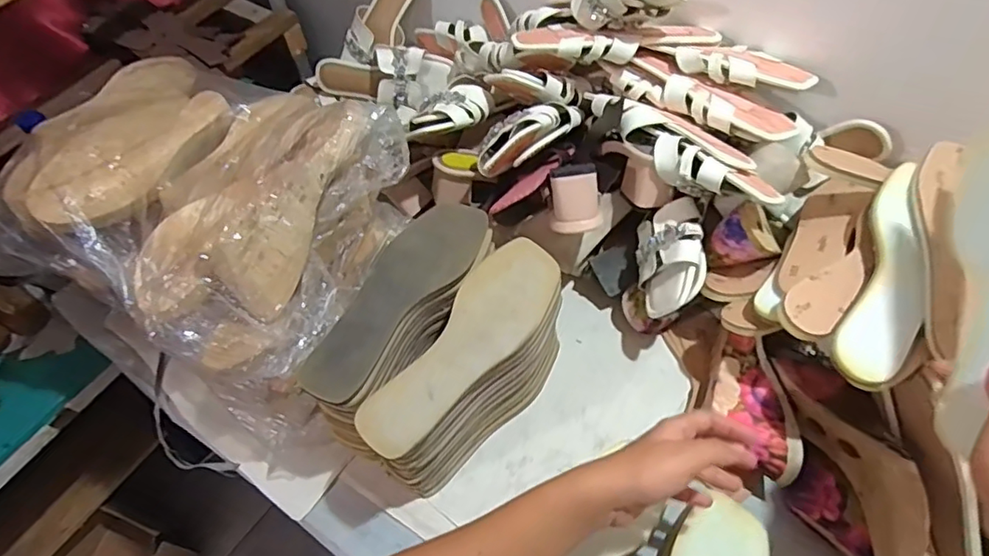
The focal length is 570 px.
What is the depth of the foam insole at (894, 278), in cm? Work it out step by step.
Opposite edges: (916, 165), (853, 384)
True size ≈ 19.9 cm
Apparent size = √((916 − 853)² + (384 − 165)²) = 228 px
Distance from the camera = focal length × true size ÷ apparent size = 570 × 19.9 ÷ 228 = 49.8 cm
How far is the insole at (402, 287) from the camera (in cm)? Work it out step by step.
Opposite edges: (474, 207), (308, 392)
True size ≈ 23.7 cm
Apparent size = √((474 − 308)² + (392 − 207)²) = 249 px
Distance from the camera = focal length × true size ÷ apparent size = 570 × 23.7 ÷ 249 = 54.3 cm
